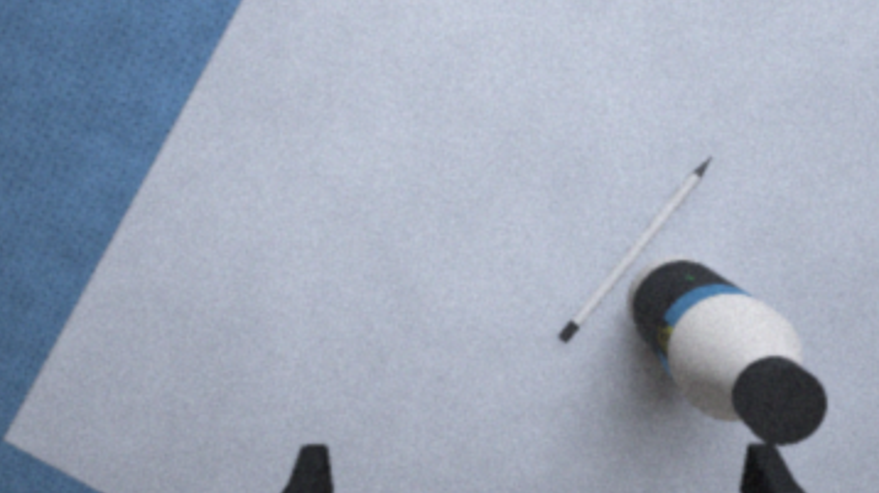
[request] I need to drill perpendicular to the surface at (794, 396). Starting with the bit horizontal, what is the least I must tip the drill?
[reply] 90°.
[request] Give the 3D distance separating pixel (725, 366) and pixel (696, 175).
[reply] 14.1 cm.
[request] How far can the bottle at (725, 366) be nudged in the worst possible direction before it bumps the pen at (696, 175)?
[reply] 0.7 cm.
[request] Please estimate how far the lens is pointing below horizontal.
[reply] 79°.
